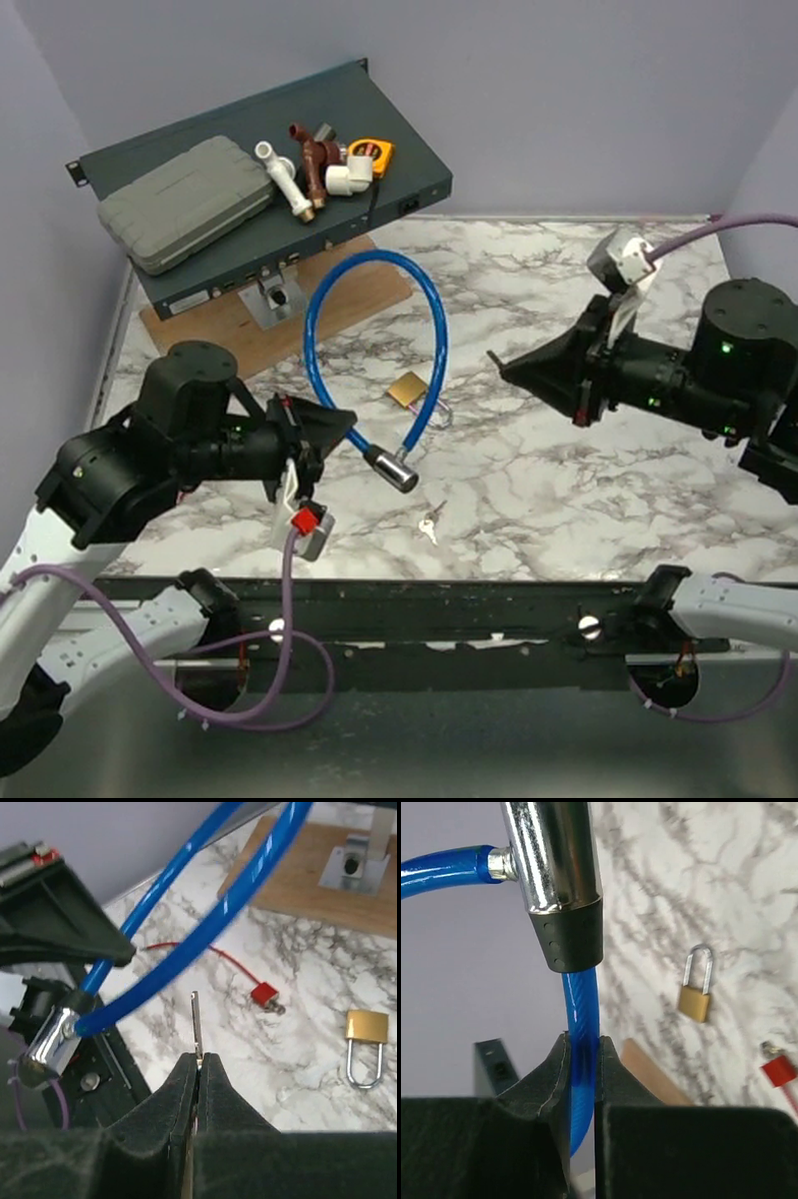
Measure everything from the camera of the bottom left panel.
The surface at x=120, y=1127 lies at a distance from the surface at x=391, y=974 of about 0.607 metres.
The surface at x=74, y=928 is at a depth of 0.287 metres.
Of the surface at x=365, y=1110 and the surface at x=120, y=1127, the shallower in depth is the surface at x=120, y=1127.
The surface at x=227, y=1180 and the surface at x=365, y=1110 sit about 0.548 metres from each other.
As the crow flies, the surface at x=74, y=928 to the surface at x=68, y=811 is 0.513 metres.
